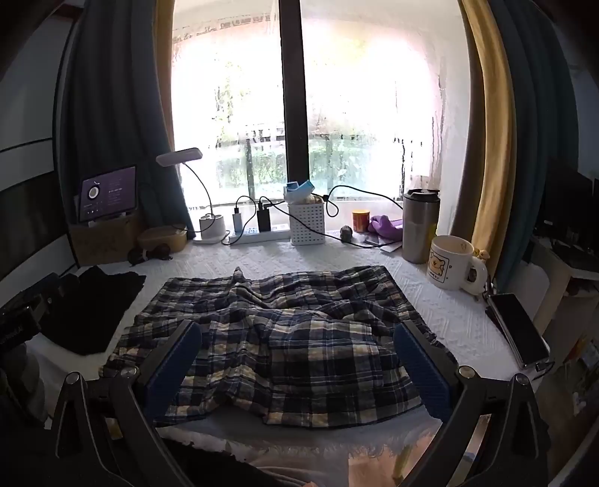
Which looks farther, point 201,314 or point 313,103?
point 313,103

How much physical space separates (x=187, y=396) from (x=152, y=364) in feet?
0.65

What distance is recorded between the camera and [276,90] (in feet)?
2.00

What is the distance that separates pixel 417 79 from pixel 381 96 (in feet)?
0.56

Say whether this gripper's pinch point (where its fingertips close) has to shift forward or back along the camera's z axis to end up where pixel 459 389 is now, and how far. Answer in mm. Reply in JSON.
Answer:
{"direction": "back", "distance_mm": 76}

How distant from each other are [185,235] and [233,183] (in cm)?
24.3

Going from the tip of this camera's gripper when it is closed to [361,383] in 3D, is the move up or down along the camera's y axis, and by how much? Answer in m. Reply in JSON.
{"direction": "down", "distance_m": 0.088}

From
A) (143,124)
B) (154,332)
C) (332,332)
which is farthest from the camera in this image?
(143,124)

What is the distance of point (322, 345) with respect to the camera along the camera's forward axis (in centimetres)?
23.3

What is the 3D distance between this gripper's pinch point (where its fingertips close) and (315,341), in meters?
0.12

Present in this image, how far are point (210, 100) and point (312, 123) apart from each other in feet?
1.18

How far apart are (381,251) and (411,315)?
0.29m

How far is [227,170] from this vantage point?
2.391ft

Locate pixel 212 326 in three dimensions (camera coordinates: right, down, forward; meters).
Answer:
(-0.117, 0.096, 0.297)

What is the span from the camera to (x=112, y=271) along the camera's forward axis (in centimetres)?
52.3

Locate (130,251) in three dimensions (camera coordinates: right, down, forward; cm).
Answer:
(-50.6, -1.9, 57.1)

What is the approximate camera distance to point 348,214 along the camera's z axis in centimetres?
76.3

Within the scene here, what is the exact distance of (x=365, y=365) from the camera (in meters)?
0.20

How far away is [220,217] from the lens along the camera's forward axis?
2.373ft

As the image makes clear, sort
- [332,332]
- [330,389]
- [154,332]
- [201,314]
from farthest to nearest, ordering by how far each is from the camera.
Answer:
[201,314], [154,332], [332,332], [330,389]

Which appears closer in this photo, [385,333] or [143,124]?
[385,333]

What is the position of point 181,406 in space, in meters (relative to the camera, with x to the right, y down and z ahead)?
(-0.130, 0.168, 0.196)

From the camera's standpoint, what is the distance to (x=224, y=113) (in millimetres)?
637

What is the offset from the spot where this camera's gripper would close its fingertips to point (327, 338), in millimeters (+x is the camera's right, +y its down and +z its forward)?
(32, 53, 113)

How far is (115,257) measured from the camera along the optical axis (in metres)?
0.57

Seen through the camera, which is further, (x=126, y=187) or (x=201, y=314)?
(x=126, y=187)

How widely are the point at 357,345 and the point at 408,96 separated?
2.593 feet
